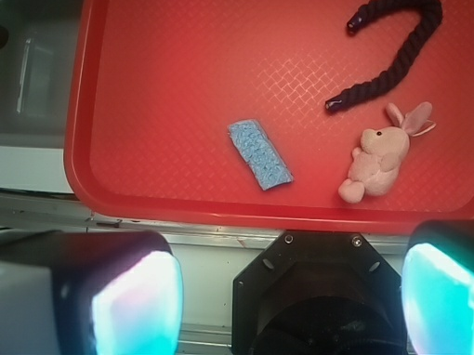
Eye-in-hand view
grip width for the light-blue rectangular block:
2.7 centimetres.
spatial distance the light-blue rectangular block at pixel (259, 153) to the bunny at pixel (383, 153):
10.5 centimetres.
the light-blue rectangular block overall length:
6.6 centimetres.
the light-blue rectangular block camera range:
26.8 centimetres.
